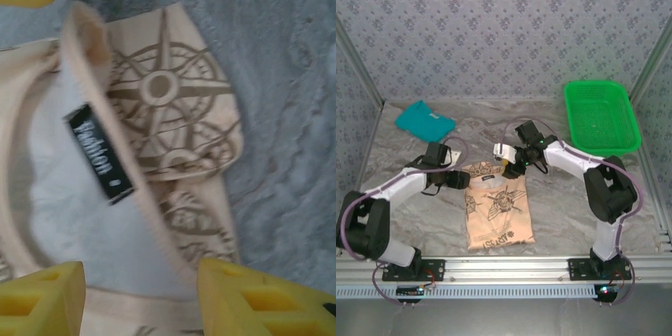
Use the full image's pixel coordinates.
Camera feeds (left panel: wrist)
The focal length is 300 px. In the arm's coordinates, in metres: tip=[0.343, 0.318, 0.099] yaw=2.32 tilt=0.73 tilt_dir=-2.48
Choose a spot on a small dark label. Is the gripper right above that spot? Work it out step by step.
Small dark label: pixel (101, 153)
Spot straight below the gripper: (134, 265)
Error right in the picture ≈ -0.016 m
Error up in the picture ≈ 0.053 m
Picture right, in the arm's axes = (cos(yaw), sin(yaw)) = (cos(2.32), sin(2.32)) = (-0.681, 0.732)
Picture up, in the arm's axes = (-sin(yaw), cos(yaw)) = (-0.732, -0.681)
Move = error right * picture right + error up * picture up = -0.016 * (-0.681, 0.732) + 0.053 * (-0.732, -0.681) = (-0.028, -0.048) m
Goal = tip + move = (0.343, 0.318) + (-0.028, -0.048) = (0.315, 0.270) m
Length of the move = sqrt((-0.028)^2 + (-0.048)^2) = 0.056 m
Lined up (within 0.02 m)? 0.056 >= 0.02, so no
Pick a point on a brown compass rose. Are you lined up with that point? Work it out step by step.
Brown compass rose: pixel (160, 86)
Spot straight below the gripper: (134, 265)
Error right in the picture ≈ 0.018 m
Error up in the picture ≈ 0.102 m
Picture right, in the arm's axes = (cos(yaw), sin(yaw)) = (cos(2.32), sin(2.32)) = (-0.681, 0.732)
Picture up, in the arm's axes = (-sin(yaw), cos(yaw)) = (-0.732, -0.681)
Move = error right * picture right + error up * picture up = 0.018 * (-0.681, 0.732) + 0.102 * (-0.732, -0.681) = (-0.087, -0.056) m
Goal = tip + move = (0.343, 0.318) + (-0.087, -0.056) = (0.256, 0.262) m
Length of the move = sqrt((-0.087)^2 + (-0.056)^2) = 0.103 m
Lined up (within 0.02 m)? 0.103 >= 0.02, so no
